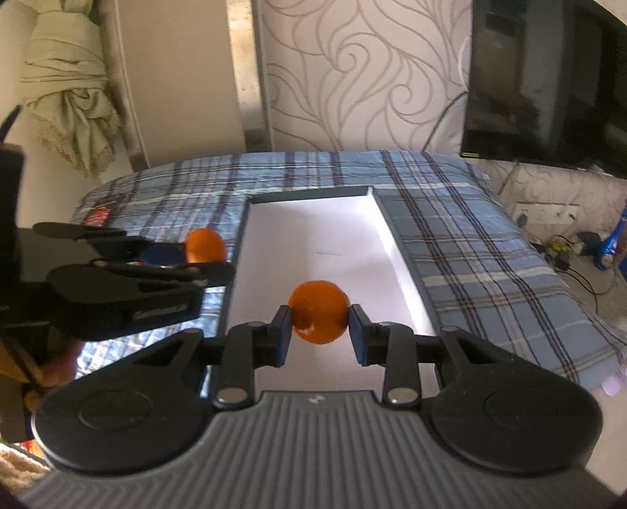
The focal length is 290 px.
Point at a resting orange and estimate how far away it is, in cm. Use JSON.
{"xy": [318, 304], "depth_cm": 13.9}
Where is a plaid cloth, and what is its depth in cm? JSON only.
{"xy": [488, 285], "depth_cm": 29.0}
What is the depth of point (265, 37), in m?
0.54
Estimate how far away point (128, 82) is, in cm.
53.0
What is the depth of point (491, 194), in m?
0.52
